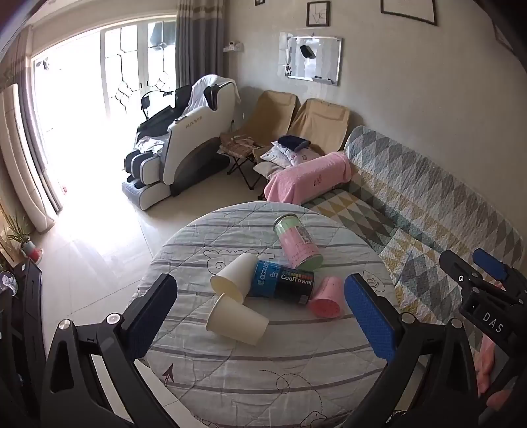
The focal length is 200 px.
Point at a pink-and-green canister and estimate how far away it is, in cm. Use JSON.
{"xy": [298, 242], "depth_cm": 40.4}
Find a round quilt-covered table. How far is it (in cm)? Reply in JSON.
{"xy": [230, 378], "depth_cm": 24.4}
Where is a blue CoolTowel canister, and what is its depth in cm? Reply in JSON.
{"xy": [283, 282], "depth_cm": 33.7}
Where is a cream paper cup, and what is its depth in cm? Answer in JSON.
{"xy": [236, 324], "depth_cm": 27.5}
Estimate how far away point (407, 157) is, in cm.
99.2
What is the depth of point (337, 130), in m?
1.365
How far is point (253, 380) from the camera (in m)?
0.244
